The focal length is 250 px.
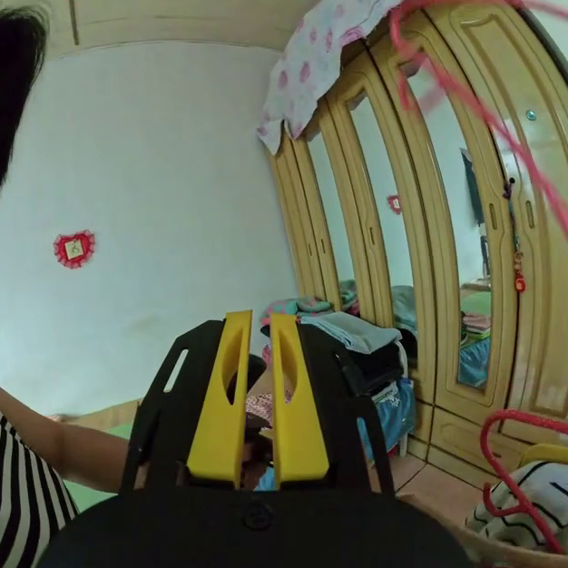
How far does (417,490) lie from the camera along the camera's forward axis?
108.4 centimetres

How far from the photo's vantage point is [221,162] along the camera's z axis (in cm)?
190.2

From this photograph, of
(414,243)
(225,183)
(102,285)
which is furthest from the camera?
(225,183)

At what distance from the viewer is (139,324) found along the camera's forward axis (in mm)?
1562

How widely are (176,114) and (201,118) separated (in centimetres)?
20.9

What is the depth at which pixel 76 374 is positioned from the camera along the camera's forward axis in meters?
1.314

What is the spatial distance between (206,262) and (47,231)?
3.908ft

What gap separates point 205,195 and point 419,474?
2.438 m

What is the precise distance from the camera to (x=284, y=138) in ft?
6.254

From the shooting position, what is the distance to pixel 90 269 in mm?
1418

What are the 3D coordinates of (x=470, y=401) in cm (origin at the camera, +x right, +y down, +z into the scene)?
(96.1, 54.2, 100.9)

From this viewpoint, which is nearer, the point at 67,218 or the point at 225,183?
the point at 67,218

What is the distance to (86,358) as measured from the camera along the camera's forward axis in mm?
1363

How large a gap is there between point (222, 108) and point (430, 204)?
1.857 m

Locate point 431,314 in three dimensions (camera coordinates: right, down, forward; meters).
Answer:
(0.709, 0.123, 1.115)

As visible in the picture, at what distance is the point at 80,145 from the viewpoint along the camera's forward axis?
136.1 cm

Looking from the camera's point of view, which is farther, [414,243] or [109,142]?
[109,142]

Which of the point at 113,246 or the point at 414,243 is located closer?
the point at 414,243

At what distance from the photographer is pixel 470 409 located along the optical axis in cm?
100.9

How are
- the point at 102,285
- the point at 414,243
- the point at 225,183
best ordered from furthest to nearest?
1. the point at 225,183
2. the point at 102,285
3. the point at 414,243

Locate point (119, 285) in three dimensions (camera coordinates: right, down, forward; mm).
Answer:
(-1110, -22, 1511)

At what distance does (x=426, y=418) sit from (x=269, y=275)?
60.06 inches

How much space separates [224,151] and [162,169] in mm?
518
